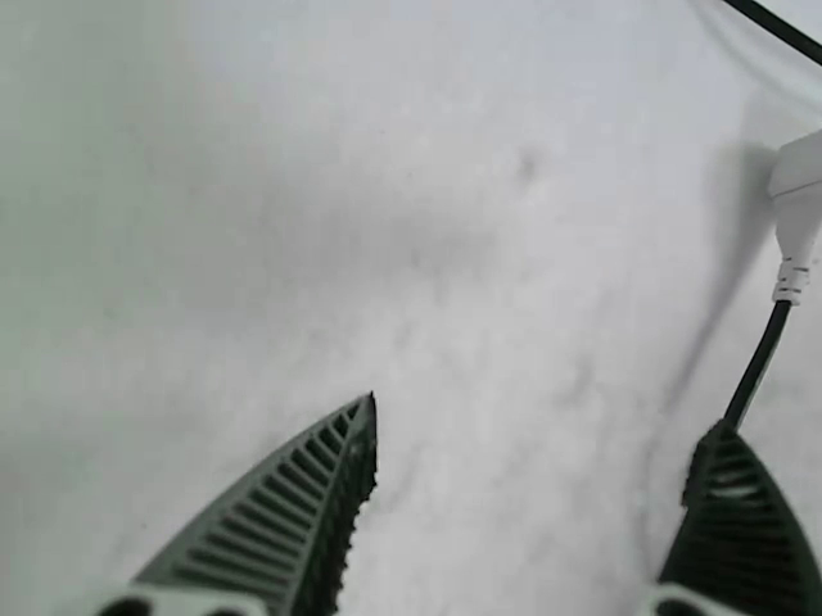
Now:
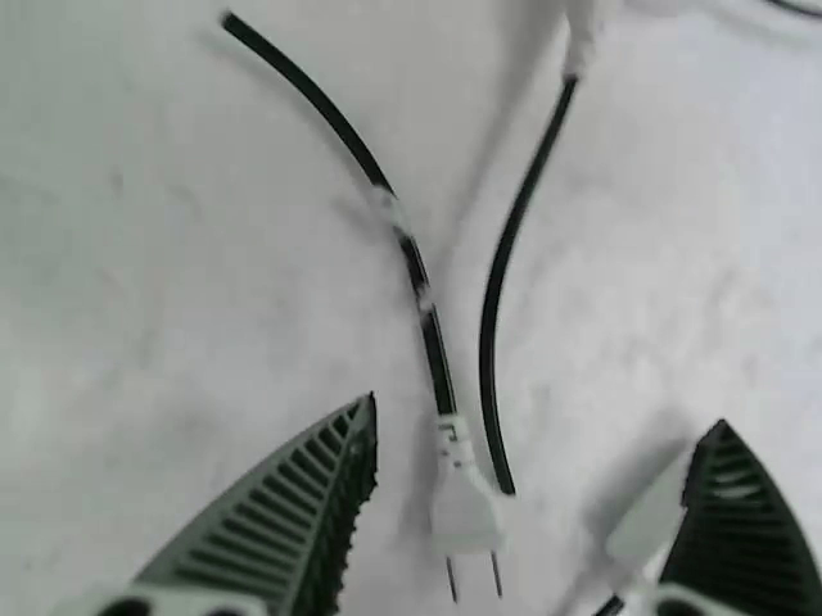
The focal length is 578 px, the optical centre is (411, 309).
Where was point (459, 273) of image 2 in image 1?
[666, 462]
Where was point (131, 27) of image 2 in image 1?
[427, 218]
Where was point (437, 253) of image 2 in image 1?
[649, 440]
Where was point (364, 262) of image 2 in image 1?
[585, 439]
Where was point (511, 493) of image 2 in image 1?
out of view
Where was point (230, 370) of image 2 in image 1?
[460, 522]
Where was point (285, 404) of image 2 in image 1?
[502, 562]
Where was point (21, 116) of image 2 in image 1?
[332, 279]
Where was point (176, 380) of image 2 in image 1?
[415, 524]
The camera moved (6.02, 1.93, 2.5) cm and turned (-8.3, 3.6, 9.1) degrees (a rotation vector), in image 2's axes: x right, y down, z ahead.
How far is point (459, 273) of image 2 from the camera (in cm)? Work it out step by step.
Same point in image 1: (666, 462)
Lens distortion: small
With the camera's turn undone = (666, 462) rotated by (8.3, -3.6, -9.1) degrees = (632, 336)
Disparity in x = 632 - 459 = 173 px
Pixels from centre = 632 - 411 = 221 px
Depth = (focal length · move right - pixels from centre · move ahead) / disparity = (578 · 6.02 - 221 · 2.5) / 173 = (3479.56 - 552.5) / 173 = 2927.06 / 173 = 16.9 cm
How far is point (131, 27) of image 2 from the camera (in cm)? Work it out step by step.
Same point in image 1: (427, 218)
Lens distortion: small
With the camera's turn undone = (427, 218) rotated by (8.3, -3.6, -9.1) degrees = (369, 131)
Disparity in x = 369 - 131 = 238 px
Pixels from centre = 369 - 411 = -42 px
Depth = (focal length · move right - pixels from centre · move ahead) / disparity = (578 · 6.02 - (-42) · 2.5) / 238 = (3479.56 - (-105)) / 238 = 3584.56 / 238 = 15.1 cm
